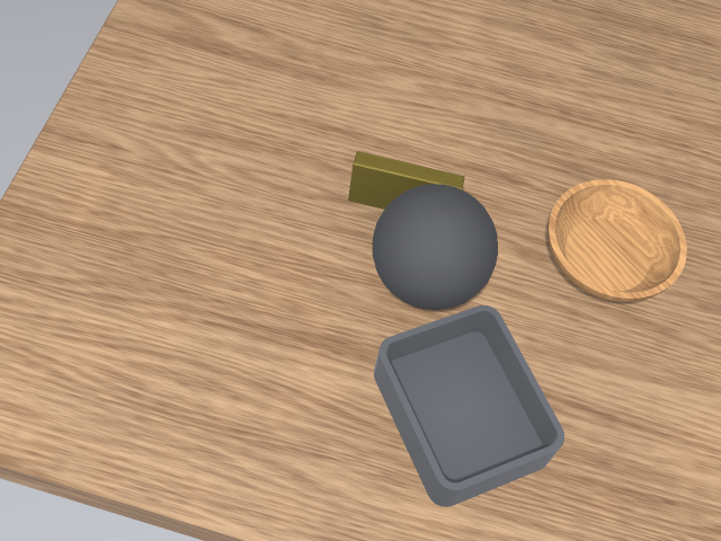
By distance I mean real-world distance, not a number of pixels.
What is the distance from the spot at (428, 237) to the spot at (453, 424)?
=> 9.8 cm
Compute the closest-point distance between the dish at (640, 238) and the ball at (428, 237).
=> 3.6 cm
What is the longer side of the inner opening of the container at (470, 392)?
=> 7.8 cm
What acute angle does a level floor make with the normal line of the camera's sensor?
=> 59 deg
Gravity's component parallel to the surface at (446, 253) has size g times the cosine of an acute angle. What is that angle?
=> 54 deg
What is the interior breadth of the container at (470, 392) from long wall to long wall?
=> 6.2 cm
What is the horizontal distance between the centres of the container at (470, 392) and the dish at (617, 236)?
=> 13.4 cm
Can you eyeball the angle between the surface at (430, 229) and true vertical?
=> 68 deg
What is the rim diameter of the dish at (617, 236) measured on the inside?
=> 7.1 cm
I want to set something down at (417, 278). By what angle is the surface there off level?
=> 66 deg
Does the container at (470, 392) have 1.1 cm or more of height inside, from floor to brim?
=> Yes
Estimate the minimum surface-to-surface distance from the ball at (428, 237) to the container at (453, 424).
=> 0.5 cm
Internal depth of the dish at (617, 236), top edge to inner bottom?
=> 1.9 cm
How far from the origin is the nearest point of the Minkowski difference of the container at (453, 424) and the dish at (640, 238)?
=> 5.1 cm
